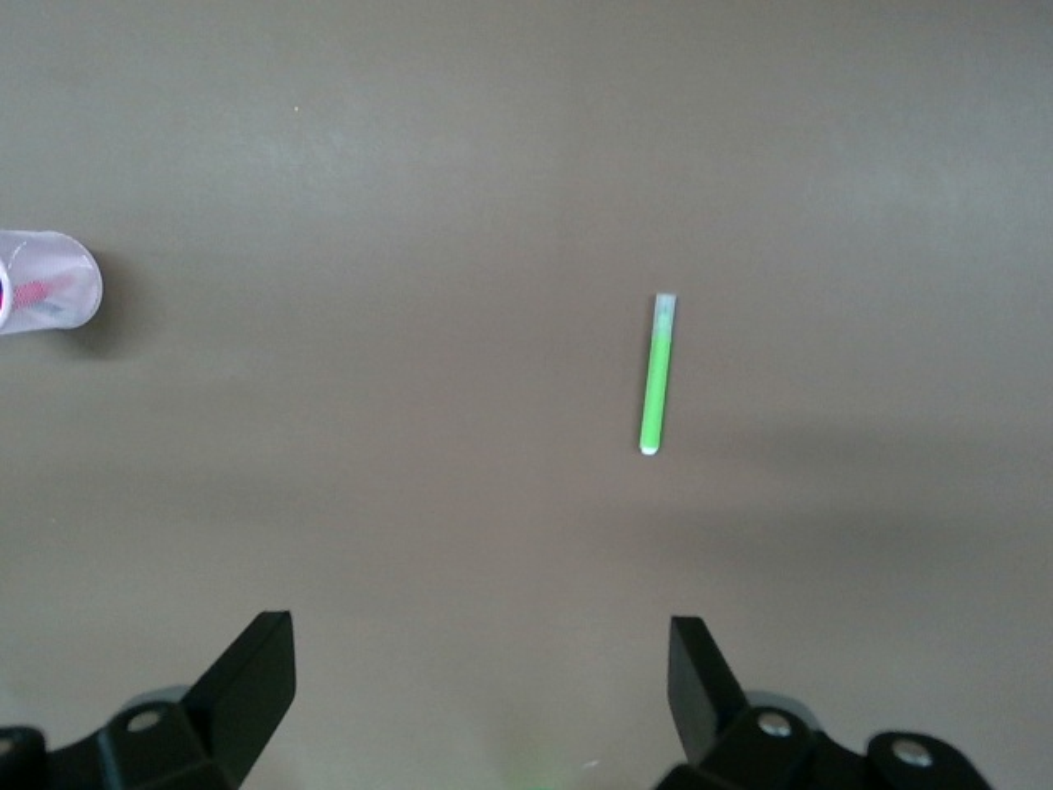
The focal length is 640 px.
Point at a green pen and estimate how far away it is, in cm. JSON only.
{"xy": [657, 377], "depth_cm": 52.5}
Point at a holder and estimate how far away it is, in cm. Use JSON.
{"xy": [45, 283], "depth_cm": 48.9}
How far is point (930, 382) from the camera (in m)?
0.517
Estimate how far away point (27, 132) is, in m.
0.523
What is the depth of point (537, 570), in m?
0.574
